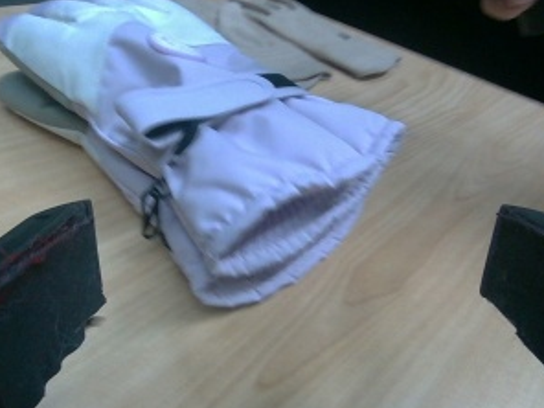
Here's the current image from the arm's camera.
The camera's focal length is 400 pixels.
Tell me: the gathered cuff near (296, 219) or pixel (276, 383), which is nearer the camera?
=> Pixel (276, 383).
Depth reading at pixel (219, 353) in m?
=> Estimated at 0.159 m.
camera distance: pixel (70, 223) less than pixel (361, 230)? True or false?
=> true
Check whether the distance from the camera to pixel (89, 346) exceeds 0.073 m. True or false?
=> true
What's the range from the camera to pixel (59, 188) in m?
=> Roughly 0.217 m from the viewpoint.
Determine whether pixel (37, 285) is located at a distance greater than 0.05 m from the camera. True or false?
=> true
